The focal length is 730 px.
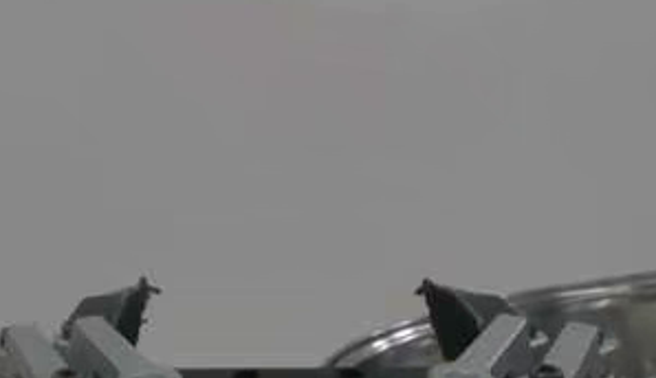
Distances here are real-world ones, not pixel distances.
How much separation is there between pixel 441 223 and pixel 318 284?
0.439 ft

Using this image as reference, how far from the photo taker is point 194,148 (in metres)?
0.666

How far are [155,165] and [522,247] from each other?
363 millimetres

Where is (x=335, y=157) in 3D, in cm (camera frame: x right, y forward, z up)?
(0.5, 69.8, 3.1)

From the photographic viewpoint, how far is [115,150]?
25.52 inches

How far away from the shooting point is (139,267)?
0.654 meters

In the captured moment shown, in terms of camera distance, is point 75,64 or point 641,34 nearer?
point 75,64

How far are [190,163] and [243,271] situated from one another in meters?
0.112

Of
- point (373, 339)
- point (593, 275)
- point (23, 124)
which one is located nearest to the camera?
point (373, 339)

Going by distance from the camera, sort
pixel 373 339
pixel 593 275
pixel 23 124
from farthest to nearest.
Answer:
1. pixel 593 275
2. pixel 23 124
3. pixel 373 339

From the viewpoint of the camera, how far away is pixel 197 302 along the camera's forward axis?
66.8 centimetres

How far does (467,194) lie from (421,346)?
0.297 meters

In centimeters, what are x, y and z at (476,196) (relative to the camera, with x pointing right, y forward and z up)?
(14.2, 72.8, -0.6)

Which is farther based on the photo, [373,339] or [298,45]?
[298,45]

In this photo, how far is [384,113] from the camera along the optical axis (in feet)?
2.327

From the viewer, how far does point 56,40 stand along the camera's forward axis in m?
0.633

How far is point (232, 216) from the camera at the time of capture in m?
0.675

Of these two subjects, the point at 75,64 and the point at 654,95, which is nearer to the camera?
the point at 75,64

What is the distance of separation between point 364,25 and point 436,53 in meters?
0.078

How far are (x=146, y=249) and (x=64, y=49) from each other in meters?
0.198

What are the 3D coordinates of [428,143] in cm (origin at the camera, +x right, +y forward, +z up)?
(9.5, 71.9, 4.5)

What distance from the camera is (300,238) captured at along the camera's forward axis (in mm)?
691

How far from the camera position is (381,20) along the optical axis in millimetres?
709
